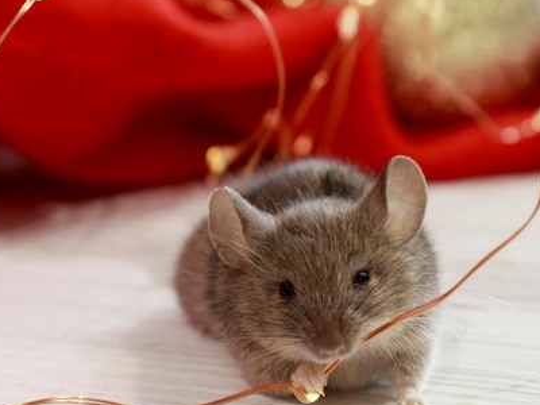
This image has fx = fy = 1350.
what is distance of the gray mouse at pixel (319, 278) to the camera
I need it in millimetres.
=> 196 mm
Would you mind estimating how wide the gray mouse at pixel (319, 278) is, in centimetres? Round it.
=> 4 cm
